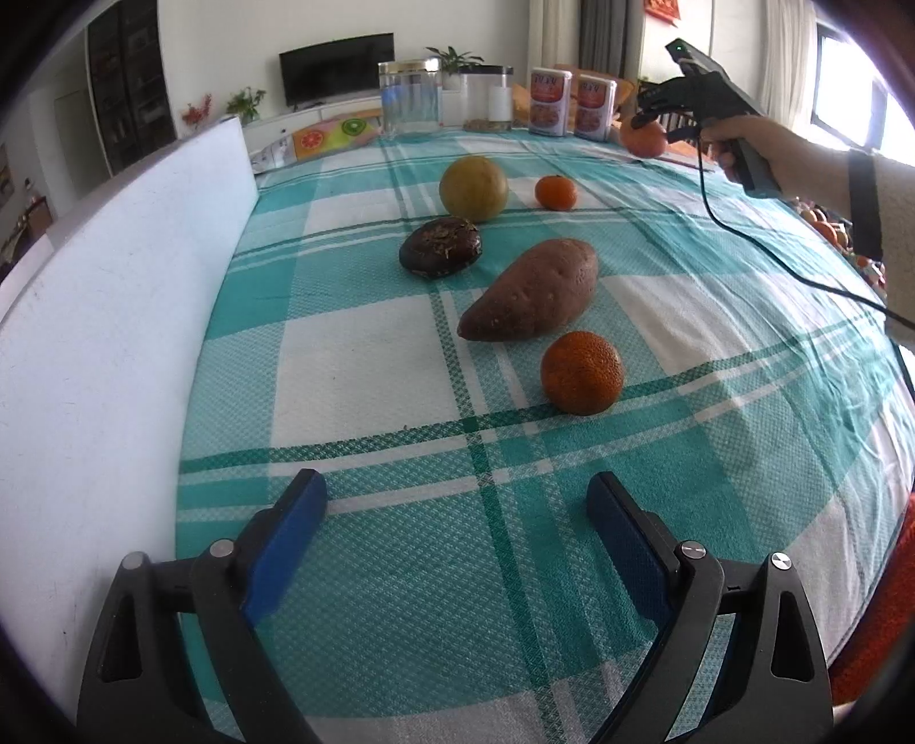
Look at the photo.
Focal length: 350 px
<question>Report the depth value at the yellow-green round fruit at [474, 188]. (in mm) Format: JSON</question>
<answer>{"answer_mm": 210}</answer>
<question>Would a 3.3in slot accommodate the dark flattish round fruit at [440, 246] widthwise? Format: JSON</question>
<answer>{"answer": true}</answer>
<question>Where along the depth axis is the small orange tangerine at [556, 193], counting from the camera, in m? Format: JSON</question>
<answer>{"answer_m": 0.241}</answer>
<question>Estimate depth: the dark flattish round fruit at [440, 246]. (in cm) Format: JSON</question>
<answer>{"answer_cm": 17.5}</answer>
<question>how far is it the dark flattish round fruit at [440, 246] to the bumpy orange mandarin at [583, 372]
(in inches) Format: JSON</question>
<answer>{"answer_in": 4.0}</answer>
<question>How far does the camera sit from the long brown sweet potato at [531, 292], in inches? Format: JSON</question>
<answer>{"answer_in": 5.3}</answer>
